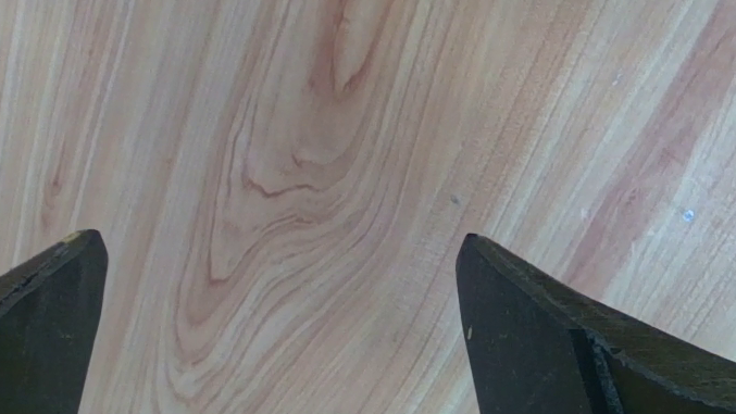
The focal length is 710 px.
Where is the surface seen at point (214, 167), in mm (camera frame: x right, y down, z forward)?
(-52, -13, 233)

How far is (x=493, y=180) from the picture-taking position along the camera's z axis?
0.717ft

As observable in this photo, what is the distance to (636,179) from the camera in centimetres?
21.1

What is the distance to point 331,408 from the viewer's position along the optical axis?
0.854 ft

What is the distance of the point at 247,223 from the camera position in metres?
0.24

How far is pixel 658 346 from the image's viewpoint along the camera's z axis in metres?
0.10

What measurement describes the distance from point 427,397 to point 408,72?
0.372ft

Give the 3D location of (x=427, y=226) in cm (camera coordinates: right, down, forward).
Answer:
(1.8, 0.6, 22.7)

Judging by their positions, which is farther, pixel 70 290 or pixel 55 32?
pixel 55 32

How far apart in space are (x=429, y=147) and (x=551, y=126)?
1.39 inches

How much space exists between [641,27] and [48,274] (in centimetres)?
16.2

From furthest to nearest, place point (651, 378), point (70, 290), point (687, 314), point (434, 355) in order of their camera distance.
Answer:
1. point (434, 355)
2. point (687, 314)
3. point (70, 290)
4. point (651, 378)

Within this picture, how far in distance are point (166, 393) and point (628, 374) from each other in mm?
224

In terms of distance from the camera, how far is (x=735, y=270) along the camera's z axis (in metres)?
0.22

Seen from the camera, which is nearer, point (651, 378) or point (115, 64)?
point (651, 378)

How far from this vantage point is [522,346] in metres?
0.12

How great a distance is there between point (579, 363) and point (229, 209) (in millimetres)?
163

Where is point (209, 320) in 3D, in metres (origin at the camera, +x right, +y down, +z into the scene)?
(-0.059, 0.041, 0.256)

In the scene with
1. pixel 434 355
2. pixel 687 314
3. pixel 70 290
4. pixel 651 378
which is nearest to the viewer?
pixel 651 378

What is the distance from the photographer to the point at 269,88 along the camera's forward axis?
21.9cm

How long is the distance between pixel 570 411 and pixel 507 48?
0.13 m

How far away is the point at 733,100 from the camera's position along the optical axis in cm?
19.9

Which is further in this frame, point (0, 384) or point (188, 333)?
point (188, 333)
